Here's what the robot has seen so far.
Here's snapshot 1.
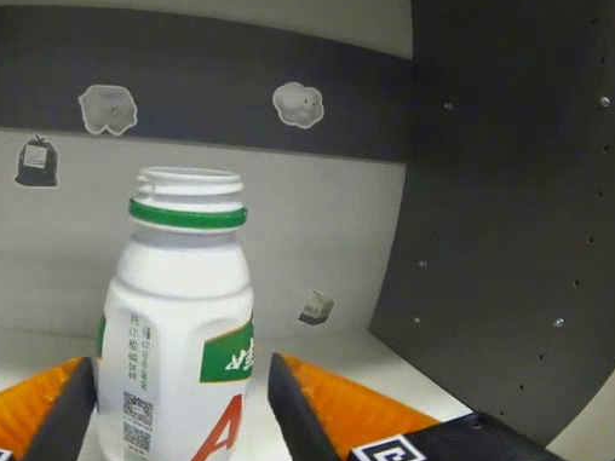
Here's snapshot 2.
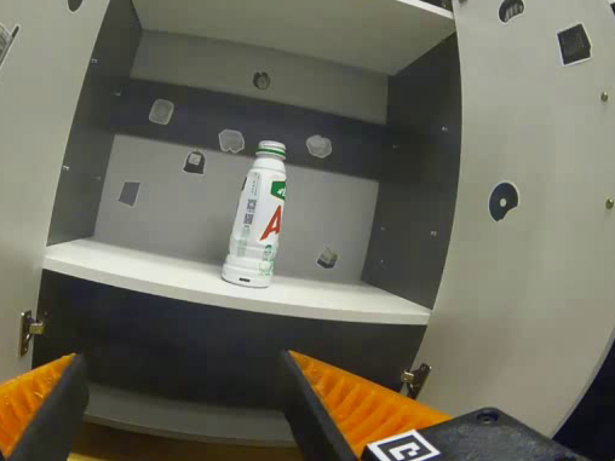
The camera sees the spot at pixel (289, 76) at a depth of 0.664 meters.
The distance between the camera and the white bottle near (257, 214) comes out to 0.466 meters.
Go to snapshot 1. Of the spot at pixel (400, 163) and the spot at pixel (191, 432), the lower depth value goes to the spot at pixel (191, 432).
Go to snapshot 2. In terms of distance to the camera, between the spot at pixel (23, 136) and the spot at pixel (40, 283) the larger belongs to the spot at pixel (40, 283).
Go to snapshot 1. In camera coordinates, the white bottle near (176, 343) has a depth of 0.108 meters.
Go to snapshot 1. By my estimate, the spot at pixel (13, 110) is 0.214 meters from the camera.
